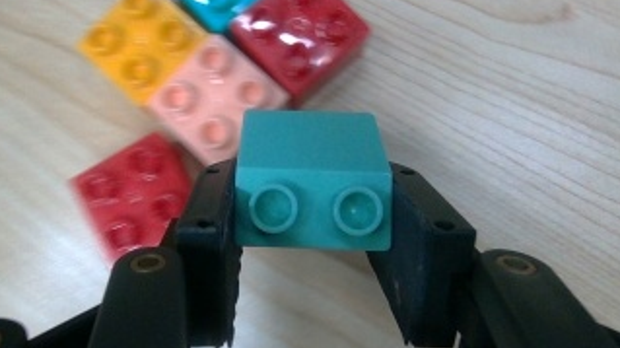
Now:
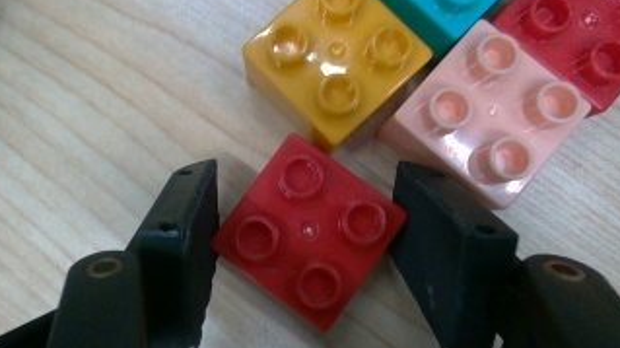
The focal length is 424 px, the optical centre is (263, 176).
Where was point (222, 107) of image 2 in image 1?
[85, 91]
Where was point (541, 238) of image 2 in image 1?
hidden
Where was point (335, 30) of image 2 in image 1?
[139, 26]
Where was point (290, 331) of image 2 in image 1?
hidden
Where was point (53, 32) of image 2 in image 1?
out of view
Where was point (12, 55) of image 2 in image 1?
out of view
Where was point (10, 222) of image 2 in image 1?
out of view
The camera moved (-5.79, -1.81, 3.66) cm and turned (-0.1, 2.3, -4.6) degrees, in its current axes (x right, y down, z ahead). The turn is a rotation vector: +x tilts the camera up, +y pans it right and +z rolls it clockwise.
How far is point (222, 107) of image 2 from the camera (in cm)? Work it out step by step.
Match in image 1: (85, 91)
Lens distortion: small
With the camera's turn undone = (85, 91) rotated by (0.1, -2.3, 4.6) degrees = (72, 74)
Shift in x = 72 - 222 = -150 px
Pixels from centre = 72 - 263 = -191 px
Depth = (focal length × move right - pixels from centre × move ahead) / shift = (424 × (-5.79) - (-191) × 3.66) / (-150) = (-2454.96 - (-699.06)) / (-150) = -1755.9 / (-150) = 11.7 cm
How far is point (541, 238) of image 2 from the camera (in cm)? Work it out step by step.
Match in image 1: hidden, so can't triangulate
Estimated depth ≈ 10.8 cm
